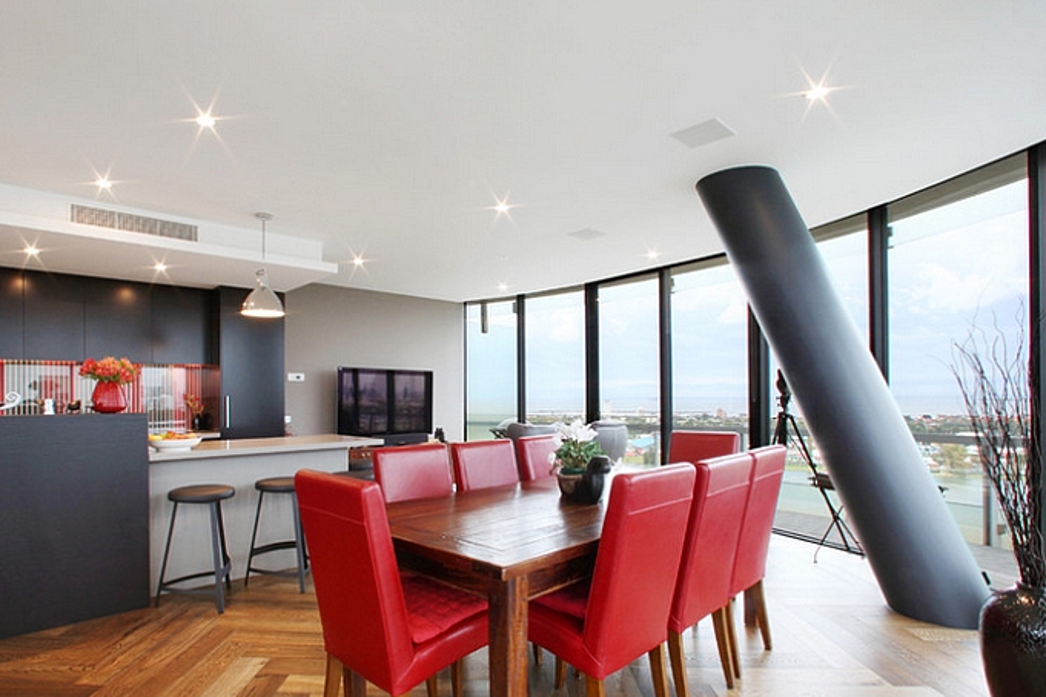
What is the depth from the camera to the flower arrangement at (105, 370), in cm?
320.7
